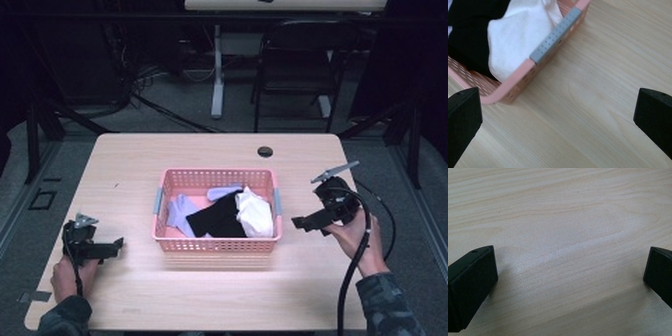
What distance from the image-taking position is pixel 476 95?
0.078 meters

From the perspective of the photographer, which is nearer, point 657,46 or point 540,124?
point 540,124

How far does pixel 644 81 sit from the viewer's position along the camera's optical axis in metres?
0.243

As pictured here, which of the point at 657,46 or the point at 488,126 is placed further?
the point at 657,46

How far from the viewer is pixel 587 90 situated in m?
0.236

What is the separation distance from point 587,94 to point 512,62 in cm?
11.5

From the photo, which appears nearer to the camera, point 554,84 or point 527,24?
point 527,24

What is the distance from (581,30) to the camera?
0.866 ft

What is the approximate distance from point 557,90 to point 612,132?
9.4cm

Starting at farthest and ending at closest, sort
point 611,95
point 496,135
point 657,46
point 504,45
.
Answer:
point 657,46 > point 611,95 > point 496,135 > point 504,45

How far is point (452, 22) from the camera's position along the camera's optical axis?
0.245 m

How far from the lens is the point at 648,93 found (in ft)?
0.286

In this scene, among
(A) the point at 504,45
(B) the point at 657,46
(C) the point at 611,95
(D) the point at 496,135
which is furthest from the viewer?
(B) the point at 657,46

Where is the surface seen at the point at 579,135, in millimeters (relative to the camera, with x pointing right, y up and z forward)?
(26, -70, 219)

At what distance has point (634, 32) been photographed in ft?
0.869

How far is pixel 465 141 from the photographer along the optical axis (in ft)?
0.228

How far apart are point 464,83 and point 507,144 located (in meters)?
0.108

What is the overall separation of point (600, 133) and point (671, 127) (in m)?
0.153

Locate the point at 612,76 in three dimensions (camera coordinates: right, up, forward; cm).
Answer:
(7.8, 1.2, 24.4)

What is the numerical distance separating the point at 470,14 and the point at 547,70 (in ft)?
0.503

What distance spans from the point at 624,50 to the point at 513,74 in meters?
0.184

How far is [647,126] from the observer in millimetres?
89

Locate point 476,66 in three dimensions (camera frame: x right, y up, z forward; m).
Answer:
(-0.122, 0.026, 0.219)
